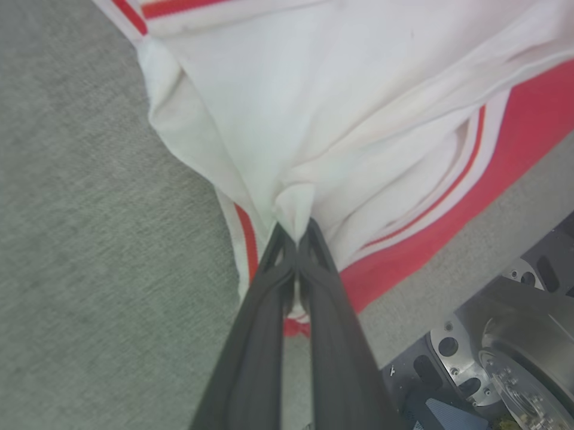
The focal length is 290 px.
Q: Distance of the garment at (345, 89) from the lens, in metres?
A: 0.106 m.
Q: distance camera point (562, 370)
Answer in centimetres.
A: 23.8 cm.
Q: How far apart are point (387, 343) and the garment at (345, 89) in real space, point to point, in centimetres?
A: 12.2 cm.
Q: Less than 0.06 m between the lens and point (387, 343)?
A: No.
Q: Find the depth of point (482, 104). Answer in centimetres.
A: 11.4 cm.
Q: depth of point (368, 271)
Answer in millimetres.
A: 131 mm.
